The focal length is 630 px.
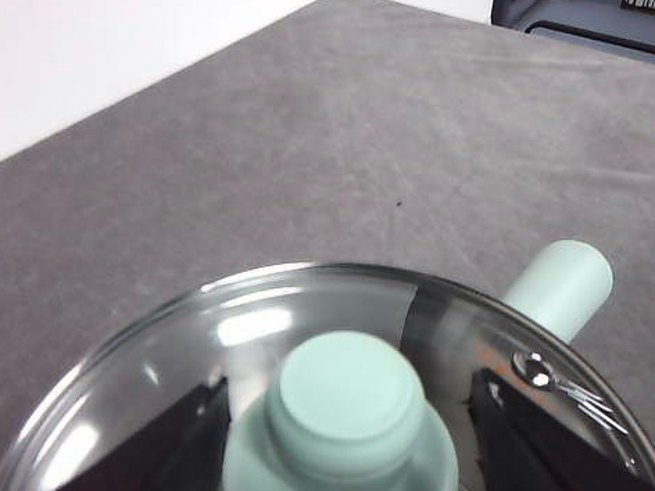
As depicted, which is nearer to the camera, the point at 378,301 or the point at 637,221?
the point at 378,301

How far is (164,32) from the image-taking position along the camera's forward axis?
607 mm

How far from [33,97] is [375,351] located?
0.482 metres

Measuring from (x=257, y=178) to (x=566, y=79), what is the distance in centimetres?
34.9

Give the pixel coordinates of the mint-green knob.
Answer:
[343,408]

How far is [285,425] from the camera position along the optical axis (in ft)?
0.389

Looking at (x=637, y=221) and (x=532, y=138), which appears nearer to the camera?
(x=637, y=221)

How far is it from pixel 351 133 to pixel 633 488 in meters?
0.490

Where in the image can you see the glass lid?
[175, 380]

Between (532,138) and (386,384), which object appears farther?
(532,138)

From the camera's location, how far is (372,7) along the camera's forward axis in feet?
2.554

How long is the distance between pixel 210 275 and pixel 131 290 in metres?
0.049

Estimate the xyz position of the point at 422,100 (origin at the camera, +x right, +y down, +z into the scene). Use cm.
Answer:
(9.1, -13.8, 59.7)

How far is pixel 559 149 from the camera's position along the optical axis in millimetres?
534

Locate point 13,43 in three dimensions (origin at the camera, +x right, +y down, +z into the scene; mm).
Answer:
(-237, -153, 487)

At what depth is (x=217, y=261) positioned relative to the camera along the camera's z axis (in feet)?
1.386

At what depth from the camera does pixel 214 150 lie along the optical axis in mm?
526

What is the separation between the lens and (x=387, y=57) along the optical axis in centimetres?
67.0

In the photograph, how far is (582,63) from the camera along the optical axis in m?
0.664
